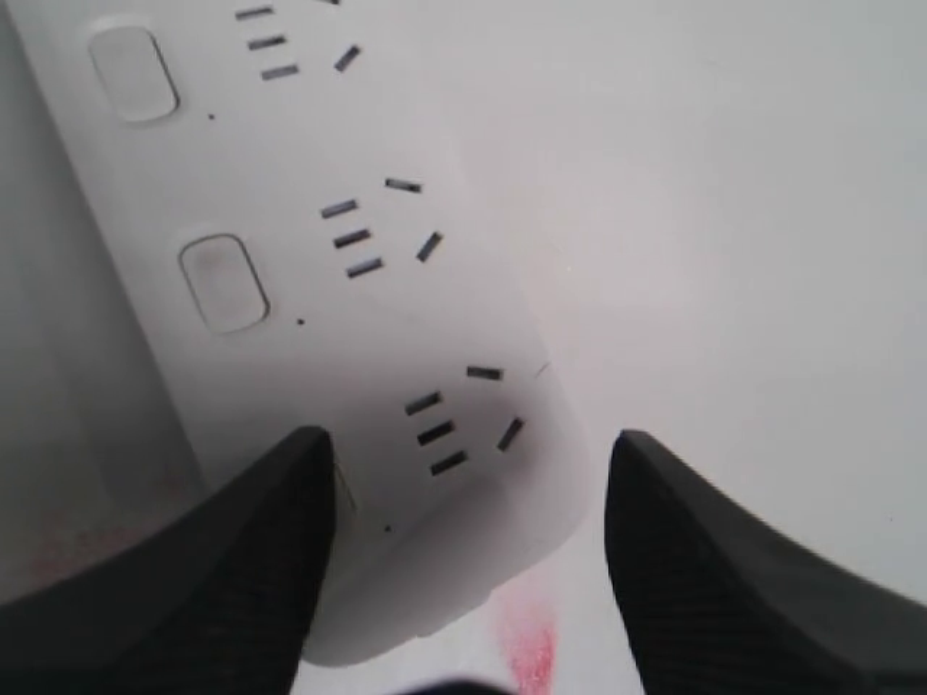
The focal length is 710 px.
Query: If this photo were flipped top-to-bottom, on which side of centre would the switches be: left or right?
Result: left
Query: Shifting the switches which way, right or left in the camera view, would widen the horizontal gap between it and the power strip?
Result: left
